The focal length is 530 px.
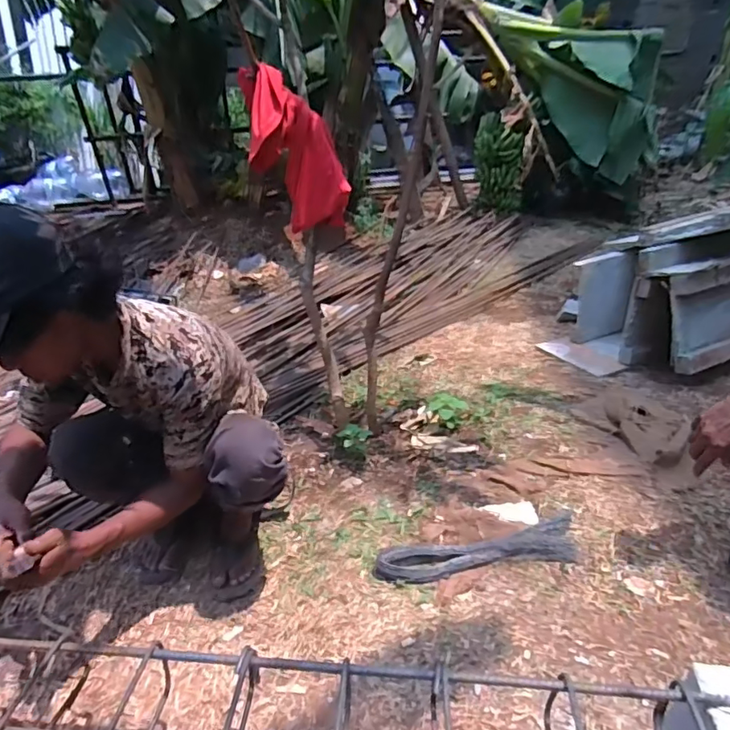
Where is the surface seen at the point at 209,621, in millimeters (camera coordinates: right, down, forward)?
(-302, 500, 965)

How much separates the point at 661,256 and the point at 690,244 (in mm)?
75

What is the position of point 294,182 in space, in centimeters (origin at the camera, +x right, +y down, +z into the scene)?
(-16.7, -41.8, 129.9)

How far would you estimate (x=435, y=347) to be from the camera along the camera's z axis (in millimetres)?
2072

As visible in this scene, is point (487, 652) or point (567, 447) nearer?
point (487, 652)

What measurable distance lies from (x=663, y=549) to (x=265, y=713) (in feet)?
2.797

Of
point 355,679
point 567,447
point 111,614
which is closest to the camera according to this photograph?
point 355,679

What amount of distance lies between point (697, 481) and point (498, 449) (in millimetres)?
452

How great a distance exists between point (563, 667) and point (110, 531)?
791 mm

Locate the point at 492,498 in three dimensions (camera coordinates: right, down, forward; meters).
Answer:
(0.300, 0.320, 1.237)

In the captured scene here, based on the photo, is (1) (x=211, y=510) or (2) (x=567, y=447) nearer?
(1) (x=211, y=510)

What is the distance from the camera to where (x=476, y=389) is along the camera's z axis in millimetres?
1693

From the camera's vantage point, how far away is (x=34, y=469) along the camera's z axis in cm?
94.4

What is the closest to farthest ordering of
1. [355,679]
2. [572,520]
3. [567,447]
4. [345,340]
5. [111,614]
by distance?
[355,679], [111,614], [572,520], [567,447], [345,340]

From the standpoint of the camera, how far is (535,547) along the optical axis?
1.075 metres

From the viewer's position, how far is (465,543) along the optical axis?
109.6cm

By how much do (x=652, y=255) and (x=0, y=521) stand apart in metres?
1.722

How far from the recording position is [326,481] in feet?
4.462

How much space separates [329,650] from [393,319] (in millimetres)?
1532

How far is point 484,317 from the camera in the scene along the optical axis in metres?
2.330

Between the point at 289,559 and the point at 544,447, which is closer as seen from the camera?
the point at 289,559

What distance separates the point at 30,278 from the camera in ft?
2.243

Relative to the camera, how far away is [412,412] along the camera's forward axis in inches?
63.11
